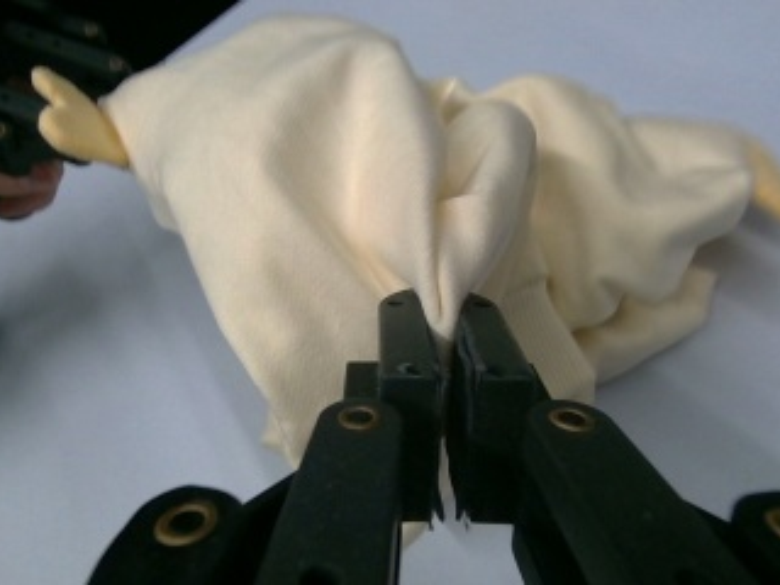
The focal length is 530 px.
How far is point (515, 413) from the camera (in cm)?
7.5
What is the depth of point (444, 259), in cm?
10.0
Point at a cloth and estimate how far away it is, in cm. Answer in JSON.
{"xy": [352, 181], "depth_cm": 12.6}
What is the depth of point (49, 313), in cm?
34.2
